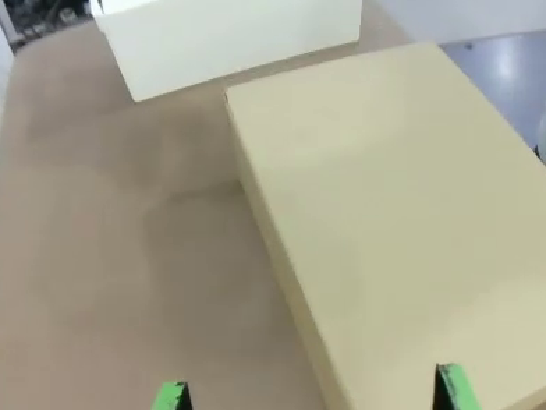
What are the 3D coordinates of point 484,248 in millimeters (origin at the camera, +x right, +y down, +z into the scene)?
(142, 29, 320)

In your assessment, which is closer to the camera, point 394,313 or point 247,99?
point 394,313

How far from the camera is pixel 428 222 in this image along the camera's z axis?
33.8 centimetres

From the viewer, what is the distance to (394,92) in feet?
1.391

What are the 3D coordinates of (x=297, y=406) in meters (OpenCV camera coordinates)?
(0.020, 0.161, 0.383)

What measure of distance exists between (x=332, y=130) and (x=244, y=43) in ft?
0.941

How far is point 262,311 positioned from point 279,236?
118 millimetres

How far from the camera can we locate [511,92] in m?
2.098

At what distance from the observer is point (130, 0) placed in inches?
27.92

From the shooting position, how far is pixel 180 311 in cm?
44.8

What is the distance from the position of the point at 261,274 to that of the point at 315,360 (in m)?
0.125

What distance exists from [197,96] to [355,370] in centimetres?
45.6

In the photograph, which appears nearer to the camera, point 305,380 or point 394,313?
point 394,313

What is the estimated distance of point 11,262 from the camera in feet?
1.646

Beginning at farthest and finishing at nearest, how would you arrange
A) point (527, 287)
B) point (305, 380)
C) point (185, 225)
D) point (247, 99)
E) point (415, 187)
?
point (185, 225) → point (247, 99) → point (305, 380) → point (415, 187) → point (527, 287)

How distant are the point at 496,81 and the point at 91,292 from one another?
217.8 centimetres

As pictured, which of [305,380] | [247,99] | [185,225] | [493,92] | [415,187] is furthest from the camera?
[493,92]

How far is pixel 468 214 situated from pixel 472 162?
0.051 m

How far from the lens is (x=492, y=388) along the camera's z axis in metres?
0.260

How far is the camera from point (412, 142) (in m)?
0.385

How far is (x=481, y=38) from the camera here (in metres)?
2.358

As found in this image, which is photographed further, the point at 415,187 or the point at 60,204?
the point at 60,204

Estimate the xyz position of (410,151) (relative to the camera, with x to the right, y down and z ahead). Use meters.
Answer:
(0.106, -0.042, 0.380)
